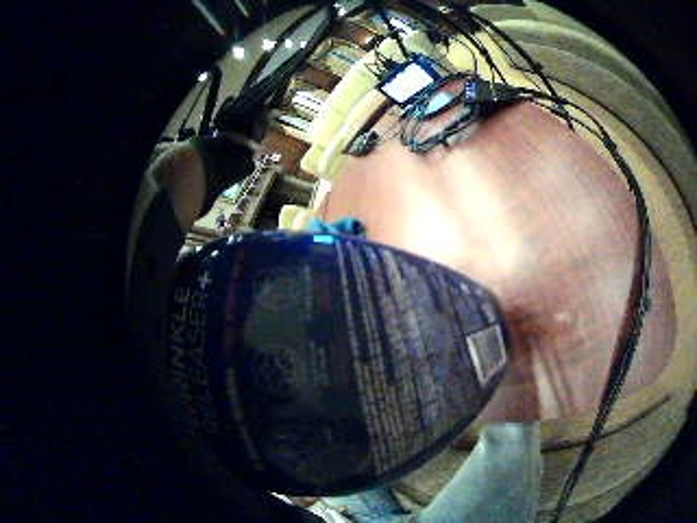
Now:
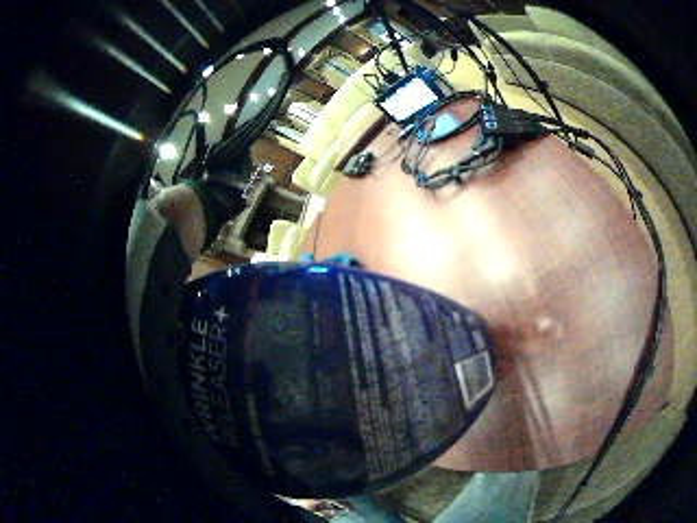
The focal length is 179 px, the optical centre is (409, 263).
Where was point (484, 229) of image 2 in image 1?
[465, 177]
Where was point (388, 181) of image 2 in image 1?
[390, 156]
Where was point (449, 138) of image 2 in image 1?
[442, 112]
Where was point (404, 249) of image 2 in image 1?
[400, 204]
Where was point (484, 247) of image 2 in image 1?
[464, 190]
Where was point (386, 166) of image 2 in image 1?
[387, 143]
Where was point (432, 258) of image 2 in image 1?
[422, 206]
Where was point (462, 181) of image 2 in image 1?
[449, 146]
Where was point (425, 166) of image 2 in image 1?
[419, 136]
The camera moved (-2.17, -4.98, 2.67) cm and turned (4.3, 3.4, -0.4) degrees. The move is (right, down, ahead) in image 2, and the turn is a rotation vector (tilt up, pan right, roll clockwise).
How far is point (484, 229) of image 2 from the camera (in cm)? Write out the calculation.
Same point in image 1: (465, 177)
Lens distortion: too large to triangulate
Depth ≈ 16.6 cm
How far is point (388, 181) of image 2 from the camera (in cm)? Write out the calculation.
Same point in image 1: (390, 156)
Lens distortion: too large to triangulate
Depth ≈ 32.7 cm
